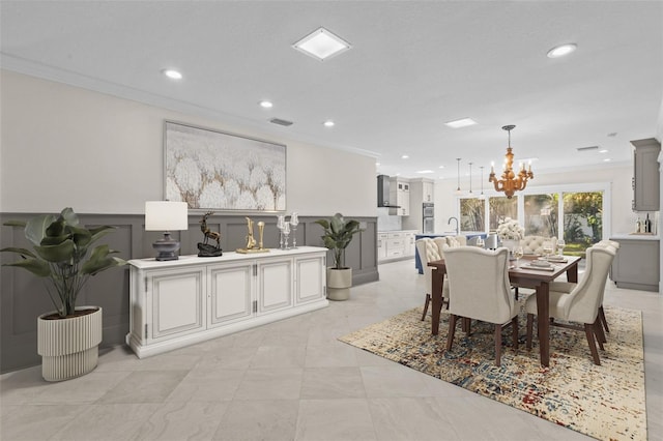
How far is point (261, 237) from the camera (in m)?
3.990
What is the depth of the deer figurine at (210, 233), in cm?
347.3
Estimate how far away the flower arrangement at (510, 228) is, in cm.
382.6
